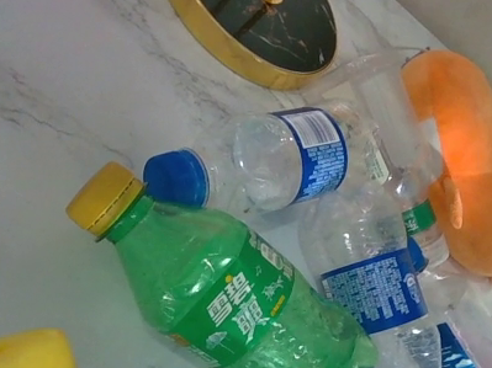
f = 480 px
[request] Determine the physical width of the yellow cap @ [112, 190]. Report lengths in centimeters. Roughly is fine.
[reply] Looks like 2 cm.
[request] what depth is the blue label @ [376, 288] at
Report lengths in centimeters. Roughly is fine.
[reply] Around 28 cm.
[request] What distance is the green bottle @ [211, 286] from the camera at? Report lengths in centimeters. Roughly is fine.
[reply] About 20 cm.
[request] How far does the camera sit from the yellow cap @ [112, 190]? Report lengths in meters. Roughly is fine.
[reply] About 0.19 m.
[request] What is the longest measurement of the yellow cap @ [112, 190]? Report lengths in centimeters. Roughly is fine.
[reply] Looks like 3 cm.
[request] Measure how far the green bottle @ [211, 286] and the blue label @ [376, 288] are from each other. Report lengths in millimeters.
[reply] Roughly 111 mm in a straight line.
